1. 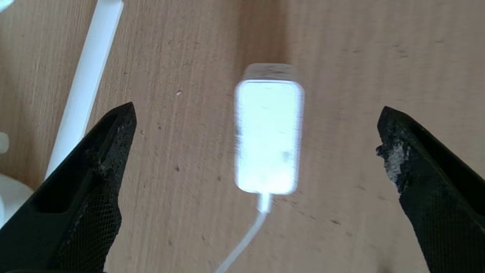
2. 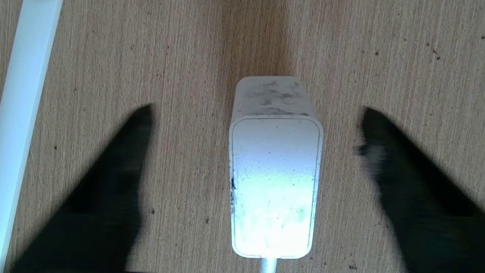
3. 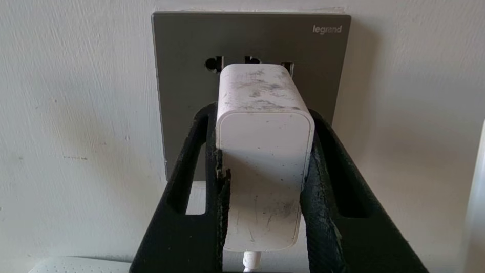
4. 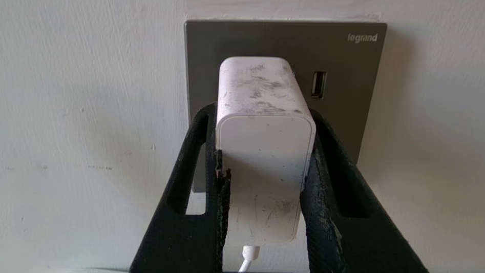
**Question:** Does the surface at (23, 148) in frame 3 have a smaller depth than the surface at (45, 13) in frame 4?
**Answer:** No

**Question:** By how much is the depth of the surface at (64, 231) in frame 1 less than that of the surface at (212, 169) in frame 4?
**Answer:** 3.3 centimeters

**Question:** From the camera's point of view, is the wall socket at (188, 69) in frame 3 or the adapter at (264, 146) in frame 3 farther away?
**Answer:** The wall socket

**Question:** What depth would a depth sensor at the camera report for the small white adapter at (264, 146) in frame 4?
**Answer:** 10.3 centimeters

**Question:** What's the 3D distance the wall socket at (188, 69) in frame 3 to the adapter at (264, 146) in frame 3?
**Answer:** 7.4 centimeters

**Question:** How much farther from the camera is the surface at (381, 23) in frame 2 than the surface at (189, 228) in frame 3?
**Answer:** 8.4 centimeters

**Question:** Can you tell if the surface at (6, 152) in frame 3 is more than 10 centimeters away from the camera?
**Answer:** Yes

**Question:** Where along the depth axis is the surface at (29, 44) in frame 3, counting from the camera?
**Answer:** 15.7 centimeters

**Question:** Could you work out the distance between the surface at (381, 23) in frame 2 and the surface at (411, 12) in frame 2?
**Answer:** 1.5 centimeters

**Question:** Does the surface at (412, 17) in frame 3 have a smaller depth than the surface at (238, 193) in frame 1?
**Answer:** Yes

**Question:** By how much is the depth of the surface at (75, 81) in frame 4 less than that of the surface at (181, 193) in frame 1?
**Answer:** 5.8 centimeters

